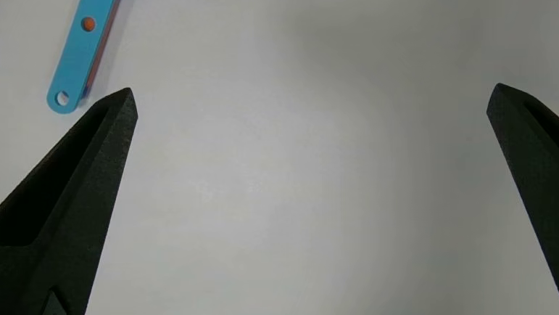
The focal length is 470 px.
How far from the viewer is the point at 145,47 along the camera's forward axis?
30.0 centimetres

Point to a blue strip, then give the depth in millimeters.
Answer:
(88, 22), 293 millimeters

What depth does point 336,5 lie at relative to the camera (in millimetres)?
286

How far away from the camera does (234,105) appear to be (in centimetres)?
30.2

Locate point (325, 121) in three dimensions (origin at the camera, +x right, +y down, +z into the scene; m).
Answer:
(0.029, -0.023, 0.299)

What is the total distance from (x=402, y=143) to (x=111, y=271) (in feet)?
0.702

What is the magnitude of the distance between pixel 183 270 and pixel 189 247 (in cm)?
1.7

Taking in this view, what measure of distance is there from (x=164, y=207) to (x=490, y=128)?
0.215 meters

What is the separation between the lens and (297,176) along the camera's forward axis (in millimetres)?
307

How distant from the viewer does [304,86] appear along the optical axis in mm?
296

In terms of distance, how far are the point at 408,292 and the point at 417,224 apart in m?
0.046

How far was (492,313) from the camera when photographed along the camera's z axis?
1.027 feet

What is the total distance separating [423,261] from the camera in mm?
311

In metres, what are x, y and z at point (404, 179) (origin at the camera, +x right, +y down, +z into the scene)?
(0.080, 0.014, 0.302)

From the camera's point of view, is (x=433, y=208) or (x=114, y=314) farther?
(x=114, y=314)

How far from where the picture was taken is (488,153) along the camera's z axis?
295mm

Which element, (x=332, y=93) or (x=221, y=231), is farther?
(x=221, y=231)

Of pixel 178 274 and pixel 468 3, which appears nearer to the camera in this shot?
pixel 468 3
